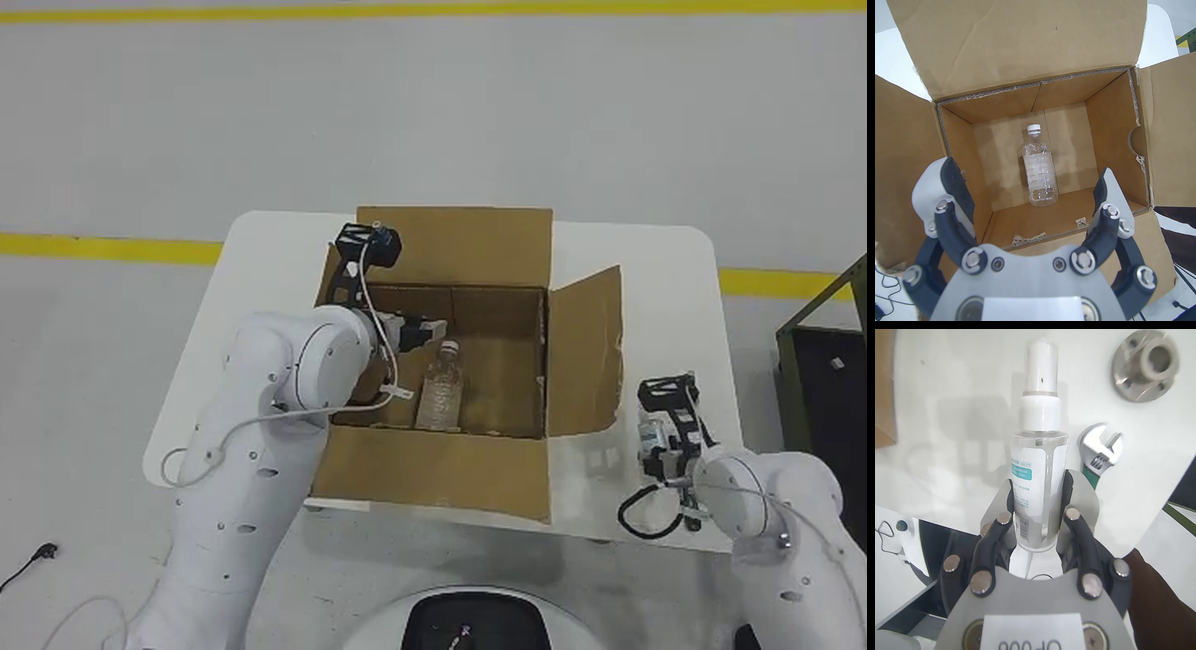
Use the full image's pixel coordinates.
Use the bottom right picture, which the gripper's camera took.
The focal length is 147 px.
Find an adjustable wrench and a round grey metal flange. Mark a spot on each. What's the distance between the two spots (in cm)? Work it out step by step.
Adjustable wrench: pixel (1100, 448), depth ≈ 14.1 cm
Round grey metal flange: pixel (1144, 369), depth ≈ 10.2 cm
Gap in the image plane ≈ 5.7 cm
Depth gap = 14.1 − 10.2 = 3.9 cm
Distance = √(gap in the image plane² + depth gap²) = √(5.7² + 3.9²) = 6.9 cm
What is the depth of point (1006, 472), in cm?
16.7
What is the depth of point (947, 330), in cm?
11.7
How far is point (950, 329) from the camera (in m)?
0.116
